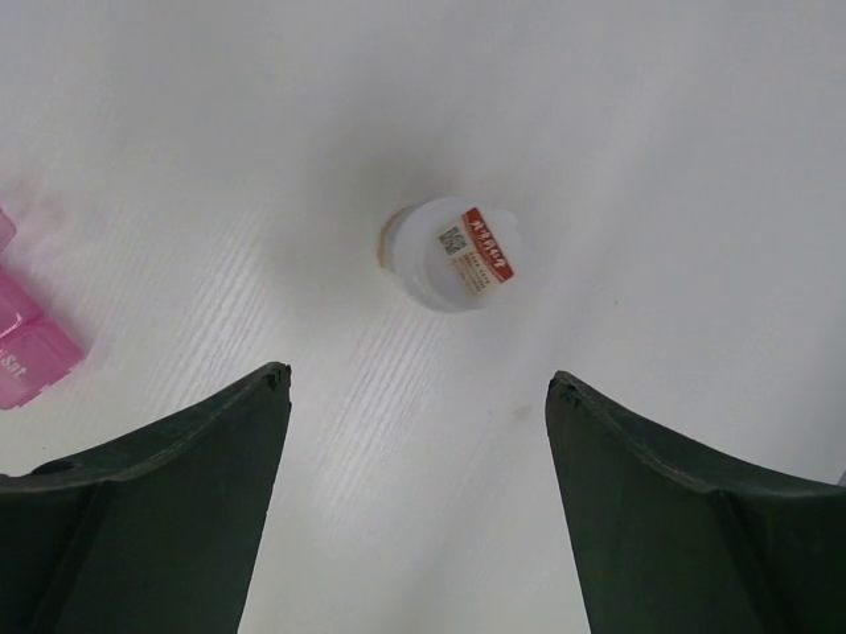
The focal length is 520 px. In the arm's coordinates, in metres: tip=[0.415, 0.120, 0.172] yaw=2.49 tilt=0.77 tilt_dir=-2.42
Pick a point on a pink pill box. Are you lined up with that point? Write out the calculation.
Pink pill box: pixel (36, 350)
Going straight down, the gripper lands at: (369, 315)
Error right in the image ≈ -0.162 m
Error up in the image ≈ -0.012 m
Image right, in the arm's axes = (cos(yaw), sin(yaw)) = (cos(2.49), sin(2.49)) = (-0.795, 0.606)
Image up, in the arm's axes = (-sin(yaw), cos(yaw)) = (-0.606, -0.795)
Move = error right × image right + error up × image up = -0.162 × (-0.795, 0.606) + (-0.012) × (-0.606, -0.795) = (0.136, -0.089) m
New position = tip + move = (0.415, 0.120) + (0.136, -0.089) = (0.551, 0.031) m
Distance to move = √(0.136² + (-0.089)²) = 0.163 m
Lined up (within 0.02 m)? 0.163 ≥ 0.02, so no
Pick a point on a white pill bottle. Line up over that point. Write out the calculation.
White pill bottle: pixel (451, 250)
Going straight down, the gripper lands at: (369, 315)
Error right in the image ≈ 0.021 m
Error up in the image ≈ 0.038 m
Image right, in the arm's axes = (cos(yaw), sin(yaw)) = (cos(2.49), sin(2.49)) = (-0.795, 0.606)
Image up, in the arm's axes = (-sin(yaw), cos(yaw)) = (-0.606, -0.795)
Move = error right × image right + error up × image up = 0.021 × (-0.795, 0.606) + 0.038 × (-0.606, -0.795) = (-0.040, -0.017) m
New position = tip + move = (0.415, 0.120) + (-0.040, -0.017) = (0.375, 0.103) m
Distance to move = √((-0.040)² + (-0.017)²) = 0.043 m
Lined up before the move (within 0.02 m)? 0.043 ≥ 0.02, so no
